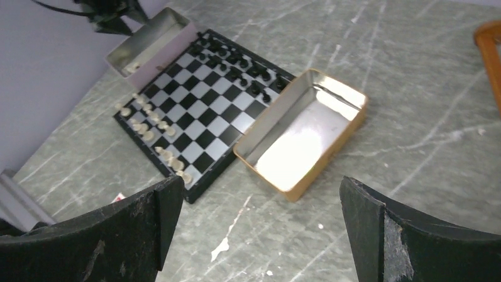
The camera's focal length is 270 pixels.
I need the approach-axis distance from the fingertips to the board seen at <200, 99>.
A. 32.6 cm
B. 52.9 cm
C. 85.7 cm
A

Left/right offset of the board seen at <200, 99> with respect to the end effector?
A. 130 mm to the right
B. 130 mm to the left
B

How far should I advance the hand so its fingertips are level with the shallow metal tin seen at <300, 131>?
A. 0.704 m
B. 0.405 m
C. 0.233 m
C

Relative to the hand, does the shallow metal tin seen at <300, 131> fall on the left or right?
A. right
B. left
A

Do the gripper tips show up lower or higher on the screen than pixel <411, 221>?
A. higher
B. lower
A

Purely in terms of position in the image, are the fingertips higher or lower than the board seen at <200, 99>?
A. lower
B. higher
A

